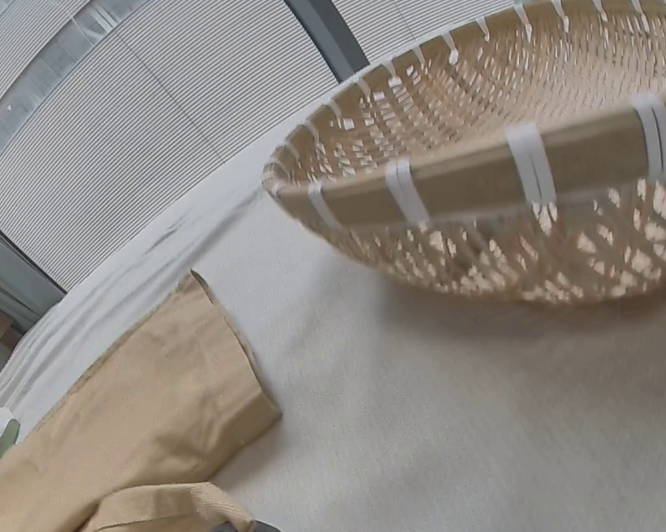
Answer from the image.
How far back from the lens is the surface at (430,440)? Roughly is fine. It's about 10cm away.
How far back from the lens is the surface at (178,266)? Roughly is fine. It's about 39cm away.
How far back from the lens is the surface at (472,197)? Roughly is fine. It's about 8cm away.
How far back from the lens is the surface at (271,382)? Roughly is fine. It's about 17cm away.
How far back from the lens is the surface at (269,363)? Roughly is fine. It's about 18cm away.
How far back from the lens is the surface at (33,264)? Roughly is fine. It's about 96cm away.
